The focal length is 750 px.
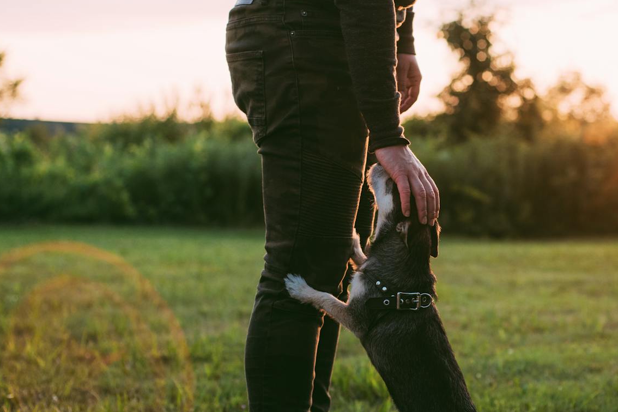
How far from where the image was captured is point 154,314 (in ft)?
20.9

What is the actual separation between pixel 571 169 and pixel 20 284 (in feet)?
43.6

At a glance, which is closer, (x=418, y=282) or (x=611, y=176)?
(x=418, y=282)

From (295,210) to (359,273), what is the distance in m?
0.32

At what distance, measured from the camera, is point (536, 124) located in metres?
22.8

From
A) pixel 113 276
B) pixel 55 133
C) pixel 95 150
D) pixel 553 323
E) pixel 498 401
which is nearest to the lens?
pixel 498 401

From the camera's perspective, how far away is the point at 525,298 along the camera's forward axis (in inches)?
293

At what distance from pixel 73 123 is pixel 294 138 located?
40.7 m

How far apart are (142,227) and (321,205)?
1653cm

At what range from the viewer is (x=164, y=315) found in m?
6.32

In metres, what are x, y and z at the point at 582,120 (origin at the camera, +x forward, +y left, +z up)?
(24.32, -9.09, 2.85)

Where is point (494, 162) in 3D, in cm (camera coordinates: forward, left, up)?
(1715, -428, 101)

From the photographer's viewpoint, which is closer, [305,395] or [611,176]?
[305,395]

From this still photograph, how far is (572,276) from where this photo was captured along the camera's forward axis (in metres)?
9.25

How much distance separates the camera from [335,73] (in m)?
2.37

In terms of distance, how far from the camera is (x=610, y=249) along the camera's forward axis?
13.0 metres

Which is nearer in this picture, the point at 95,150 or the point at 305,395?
the point at 305,395

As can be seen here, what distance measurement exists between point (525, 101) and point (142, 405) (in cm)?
2119

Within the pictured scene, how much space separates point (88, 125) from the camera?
33729mm

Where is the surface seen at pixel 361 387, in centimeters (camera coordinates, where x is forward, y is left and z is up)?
(400, -28, -97)

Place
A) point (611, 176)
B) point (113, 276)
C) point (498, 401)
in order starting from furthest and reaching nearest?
point (611, 176), point (113, 276), point (498, 401)

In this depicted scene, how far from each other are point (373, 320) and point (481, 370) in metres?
2.26

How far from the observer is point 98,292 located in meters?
7.37
